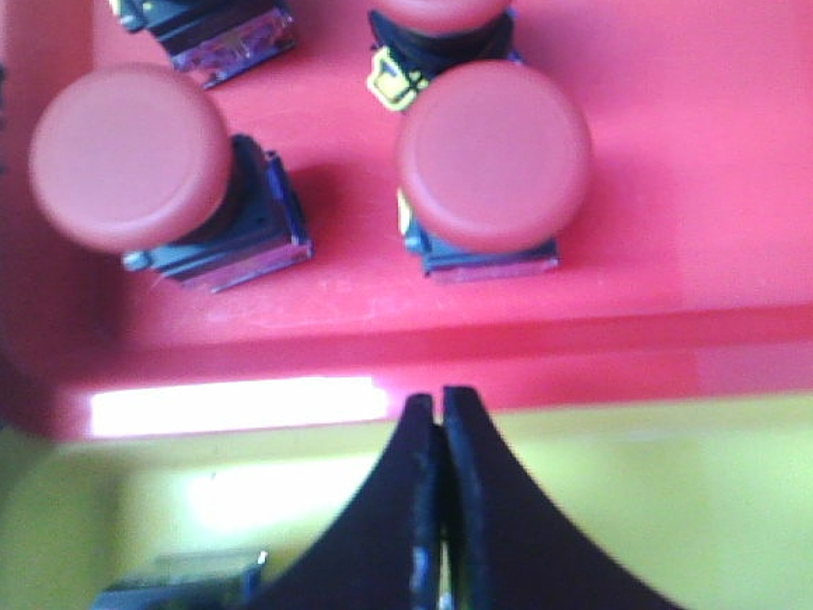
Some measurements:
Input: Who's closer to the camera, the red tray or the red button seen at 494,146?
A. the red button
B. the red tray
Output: A
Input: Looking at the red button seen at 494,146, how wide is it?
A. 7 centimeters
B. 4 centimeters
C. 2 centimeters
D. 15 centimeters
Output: B
